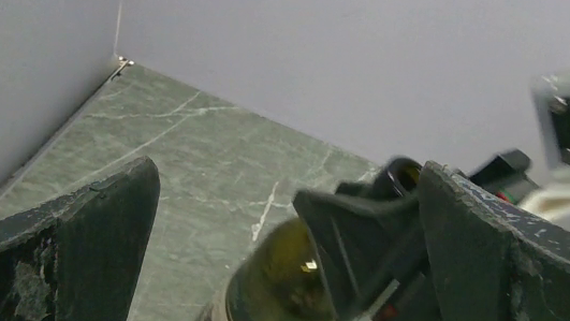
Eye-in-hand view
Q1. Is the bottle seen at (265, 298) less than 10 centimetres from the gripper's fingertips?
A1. Nope

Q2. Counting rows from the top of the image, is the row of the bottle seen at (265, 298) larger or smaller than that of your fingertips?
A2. Larger

